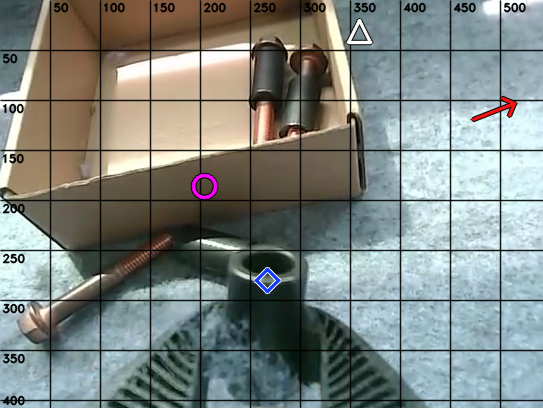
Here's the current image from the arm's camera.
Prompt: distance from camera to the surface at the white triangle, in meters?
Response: 0.292 m.

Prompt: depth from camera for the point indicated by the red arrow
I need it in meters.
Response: 0.240 m.

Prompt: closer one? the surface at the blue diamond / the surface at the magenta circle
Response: The surface at the blue diamond.

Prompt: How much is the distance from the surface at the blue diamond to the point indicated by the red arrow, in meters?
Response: 0.196 m.

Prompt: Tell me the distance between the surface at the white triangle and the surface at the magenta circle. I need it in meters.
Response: 0.149 m.

